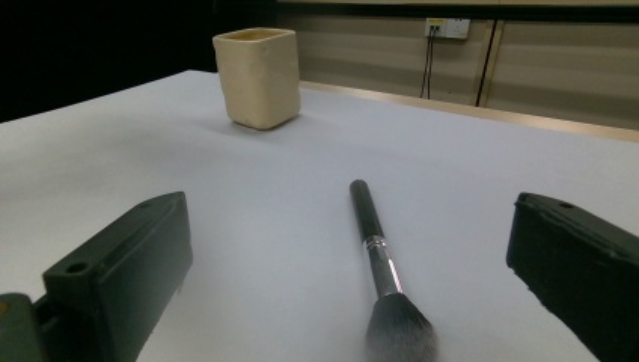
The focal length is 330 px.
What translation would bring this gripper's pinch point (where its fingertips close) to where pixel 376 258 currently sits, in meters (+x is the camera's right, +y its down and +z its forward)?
(0.027, 0.043, 0.093)

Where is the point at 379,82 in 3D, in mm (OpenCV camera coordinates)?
(298, -486, 1622)

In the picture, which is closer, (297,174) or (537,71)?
(297,174)

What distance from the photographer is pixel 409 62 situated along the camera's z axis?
150.4cm

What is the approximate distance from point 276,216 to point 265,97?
0.178 m

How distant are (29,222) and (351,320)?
0.930ft

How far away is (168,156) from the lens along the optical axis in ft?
1.219

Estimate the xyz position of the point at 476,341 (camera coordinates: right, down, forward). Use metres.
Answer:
(0.084, 0.086, 0.173)

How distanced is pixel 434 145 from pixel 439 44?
1238 millimetres

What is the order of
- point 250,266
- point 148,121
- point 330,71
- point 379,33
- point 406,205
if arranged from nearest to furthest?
point 250,266 → point 406,205 → point 148,121 → point 379,33 → point 330,71

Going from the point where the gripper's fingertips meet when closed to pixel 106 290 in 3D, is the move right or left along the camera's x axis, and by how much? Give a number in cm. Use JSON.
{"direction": "left", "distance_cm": 4.6}

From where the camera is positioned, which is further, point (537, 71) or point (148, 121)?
point (537, 71)

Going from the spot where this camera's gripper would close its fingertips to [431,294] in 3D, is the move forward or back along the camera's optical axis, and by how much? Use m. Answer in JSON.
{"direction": "forward", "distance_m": 0.086}

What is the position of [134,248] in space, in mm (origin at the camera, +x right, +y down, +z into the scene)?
(-37, 14, 65)

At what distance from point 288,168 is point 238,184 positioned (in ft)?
0.175

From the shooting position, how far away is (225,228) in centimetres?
25.9

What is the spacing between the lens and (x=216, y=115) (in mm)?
473

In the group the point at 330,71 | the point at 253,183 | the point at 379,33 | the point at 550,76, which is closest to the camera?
the point at 253,183

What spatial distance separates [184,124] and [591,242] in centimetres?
46.0

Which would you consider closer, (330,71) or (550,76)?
(550,76)

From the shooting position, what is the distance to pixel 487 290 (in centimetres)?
20.0

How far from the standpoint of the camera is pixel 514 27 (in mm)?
1263

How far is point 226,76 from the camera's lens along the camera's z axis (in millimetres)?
397

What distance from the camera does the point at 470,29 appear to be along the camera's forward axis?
1.323 metres

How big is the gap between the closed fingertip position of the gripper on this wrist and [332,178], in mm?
203

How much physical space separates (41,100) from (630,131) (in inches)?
47.18

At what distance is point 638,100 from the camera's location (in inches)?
46.44
